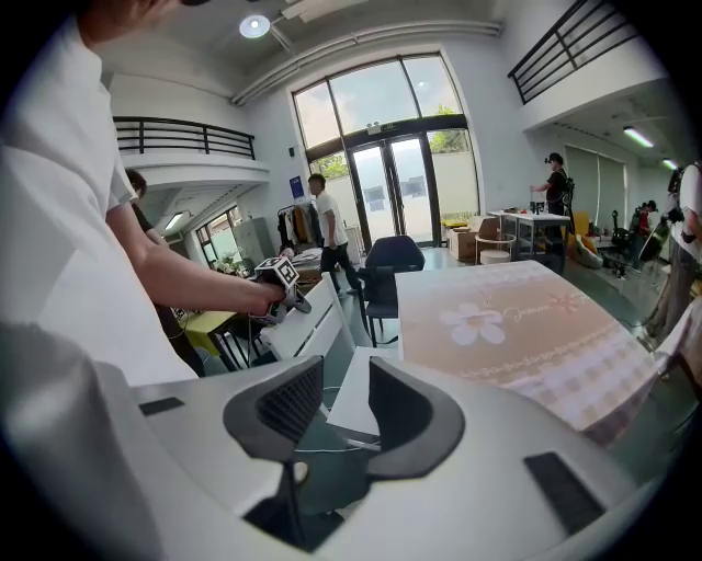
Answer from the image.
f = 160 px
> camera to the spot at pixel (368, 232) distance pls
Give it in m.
3.70 metres.
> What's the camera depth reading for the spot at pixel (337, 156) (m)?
3.18 metres.
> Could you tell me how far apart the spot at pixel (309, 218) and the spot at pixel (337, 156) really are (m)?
1.56 metres.
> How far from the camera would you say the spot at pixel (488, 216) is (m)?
2.32 metres.
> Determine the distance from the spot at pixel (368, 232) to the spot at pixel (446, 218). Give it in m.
1.76 metres.
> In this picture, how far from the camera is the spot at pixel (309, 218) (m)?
3.33 metres.
